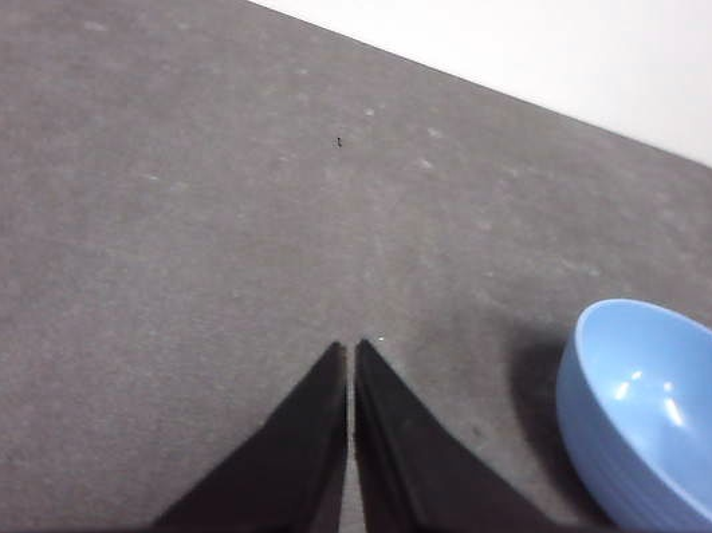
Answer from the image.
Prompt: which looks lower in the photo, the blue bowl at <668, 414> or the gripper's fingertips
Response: The blue bowl at <668, 414> is lower in the photo.

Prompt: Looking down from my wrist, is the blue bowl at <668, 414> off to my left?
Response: no

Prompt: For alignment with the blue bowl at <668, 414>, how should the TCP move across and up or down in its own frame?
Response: The gripper should go 0.165 metres right and 0.140 metres down.

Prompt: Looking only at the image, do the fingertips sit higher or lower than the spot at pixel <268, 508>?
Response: The fingertips are higher in the image.

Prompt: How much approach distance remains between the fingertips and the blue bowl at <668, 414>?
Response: About 0.158 metres along the axis.

